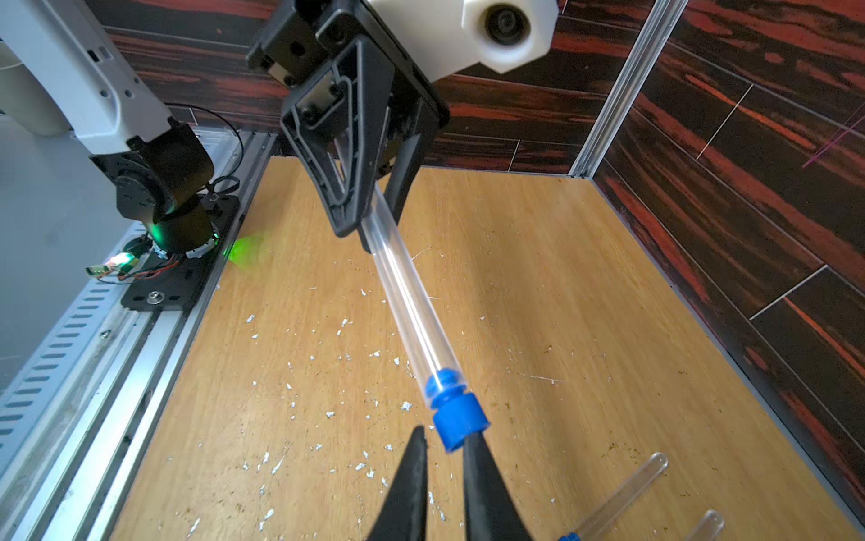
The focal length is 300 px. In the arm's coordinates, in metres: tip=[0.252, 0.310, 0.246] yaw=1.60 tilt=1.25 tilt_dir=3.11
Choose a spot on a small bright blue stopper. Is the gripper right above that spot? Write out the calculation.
Small bright blue stopper: at (455, 417)
Going straight down, the gripper lands at: (436, 448)
Error right in the image ≈ 0.005 m
Error up in the image ≈ 0.008 m
Image right, in the arm's axes = (cos(yaw), sin(yaw)) = (cos(1.60), sin(1.60)) = (-0.029, 1.000)
Image up, in the arm's axes = (-sin(yaw), cos(yaw)) = (-1.000, -0.029)
Move = error right · image right + error up · image up = 0.005 · (-0.029, 1.000) + 0.008 · (-1.000, -0.029) = (-0.008, 0.005) m
Goal = tip + move = (0.252, 0.310) + (-0.008, 0.005) = (0.244, 0.315) m
Distance to move = √((-0.008)² + 0.005²) = 0.009 m
Lined up (within 0.02 m)? 0.009 < 0.02, so yes
